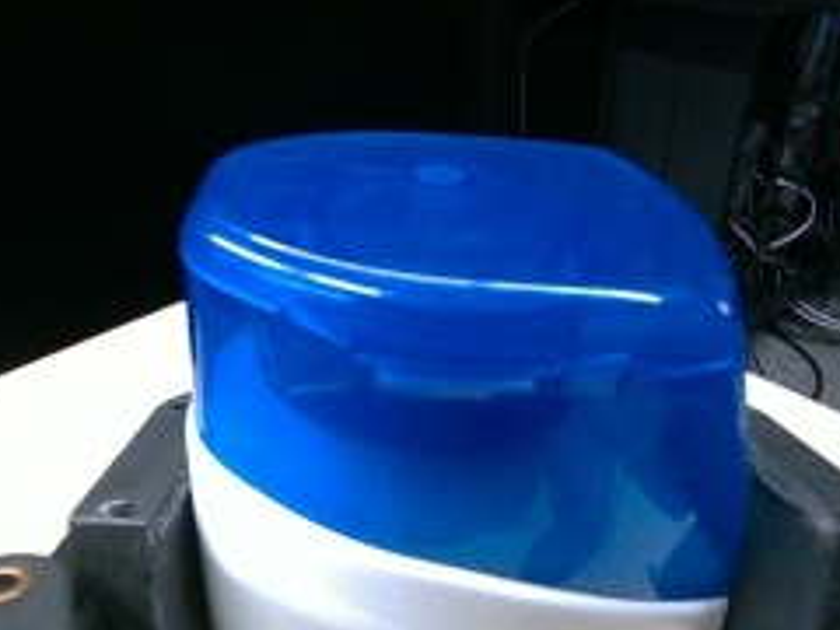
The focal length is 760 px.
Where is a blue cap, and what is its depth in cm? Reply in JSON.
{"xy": [463, 299], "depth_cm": 5.7}
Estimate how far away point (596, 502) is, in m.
0.063
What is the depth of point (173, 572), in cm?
7.3
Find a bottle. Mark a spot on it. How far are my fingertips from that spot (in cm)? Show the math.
Where the fingertips would meet: at (437, 425), depth: about 11.2 cm
Bottle: at (467, 467), depth: about 6.1 cm
Forward = object depth - fingertip depth = 6.1 - 11.2 = -5.1 cm
Right of the fingertips: about -0.2 cm
Down from the fingertips: about 0.0 cm
Total distance = sqrt(forward^2 + right^2 + down^2) = sqrt((-5.1)^2 + (-0.2)^2 + 0.0^2) = 5.1 cm
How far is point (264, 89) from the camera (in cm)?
107.9
